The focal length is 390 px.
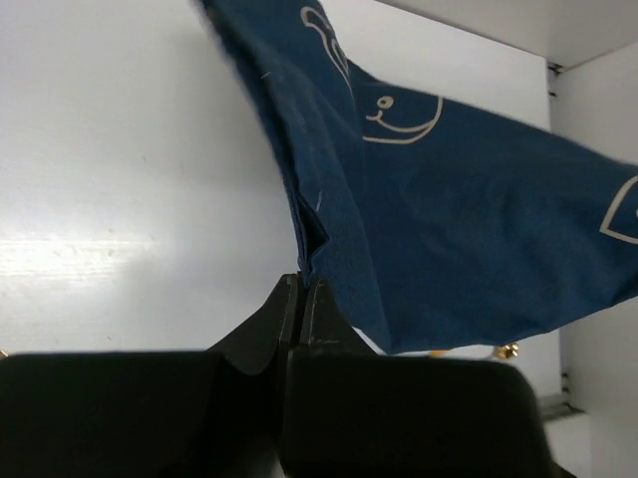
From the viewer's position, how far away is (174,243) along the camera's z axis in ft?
1.603

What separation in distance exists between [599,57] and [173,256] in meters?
0.920

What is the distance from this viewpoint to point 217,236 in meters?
0.512

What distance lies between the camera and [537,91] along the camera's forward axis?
81.4 cm

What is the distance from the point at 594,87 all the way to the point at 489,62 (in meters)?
0.254

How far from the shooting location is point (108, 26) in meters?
0.472

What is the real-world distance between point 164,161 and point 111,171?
63 millimetres

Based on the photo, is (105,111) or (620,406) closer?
(105,111)

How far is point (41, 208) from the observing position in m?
0.432

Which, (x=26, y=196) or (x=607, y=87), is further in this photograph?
(x=607, y=87)

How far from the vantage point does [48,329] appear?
428mm

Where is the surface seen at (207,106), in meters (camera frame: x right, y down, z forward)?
(-0.147, -0.181, 0.516)

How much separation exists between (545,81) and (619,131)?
178mm

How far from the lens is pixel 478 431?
30 millimetres

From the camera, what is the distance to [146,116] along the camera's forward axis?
0.483 meters

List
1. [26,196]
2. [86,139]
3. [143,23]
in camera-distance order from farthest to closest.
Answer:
[143,23] > [86,139] > [26,196]

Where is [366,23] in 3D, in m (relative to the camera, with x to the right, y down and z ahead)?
(0.077, -0.359, 0.636)
